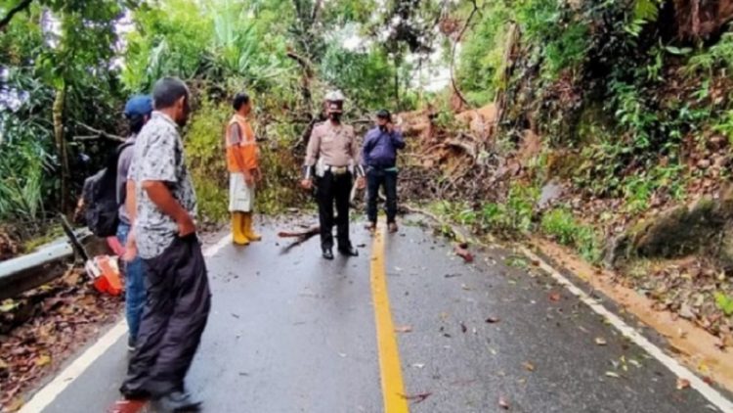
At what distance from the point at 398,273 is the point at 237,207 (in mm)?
2618

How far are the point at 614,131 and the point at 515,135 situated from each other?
437 cm

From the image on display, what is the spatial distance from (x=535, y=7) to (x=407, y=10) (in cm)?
464

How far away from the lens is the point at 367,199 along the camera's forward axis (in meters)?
10.6

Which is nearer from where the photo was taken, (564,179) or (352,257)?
(352,257)

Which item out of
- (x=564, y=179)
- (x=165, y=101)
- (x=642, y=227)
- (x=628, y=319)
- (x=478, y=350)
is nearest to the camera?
(x=165, y=101)

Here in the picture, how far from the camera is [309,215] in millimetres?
12094

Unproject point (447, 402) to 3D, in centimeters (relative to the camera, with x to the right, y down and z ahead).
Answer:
(52, 127, 420)

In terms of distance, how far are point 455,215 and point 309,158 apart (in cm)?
449

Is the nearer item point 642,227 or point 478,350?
point 478,350

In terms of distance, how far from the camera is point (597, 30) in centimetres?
1125

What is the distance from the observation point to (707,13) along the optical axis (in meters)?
9.81

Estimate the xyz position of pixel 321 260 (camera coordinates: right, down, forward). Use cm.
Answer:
(-58, 69, 827)

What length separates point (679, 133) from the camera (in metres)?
8.84

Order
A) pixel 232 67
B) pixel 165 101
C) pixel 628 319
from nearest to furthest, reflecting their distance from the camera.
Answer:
pixel 165 101 < pixel 628 319 < pixel 232 67

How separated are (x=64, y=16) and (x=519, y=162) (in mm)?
10088

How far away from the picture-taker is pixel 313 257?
8.47m

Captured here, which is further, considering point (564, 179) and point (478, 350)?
point (564, 179)

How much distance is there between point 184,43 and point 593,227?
10.1m

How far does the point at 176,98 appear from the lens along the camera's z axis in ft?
13.0

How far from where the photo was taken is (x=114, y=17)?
5406 millimetres

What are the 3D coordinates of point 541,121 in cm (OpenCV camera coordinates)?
(368, -177, 1359)

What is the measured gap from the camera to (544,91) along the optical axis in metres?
13.7
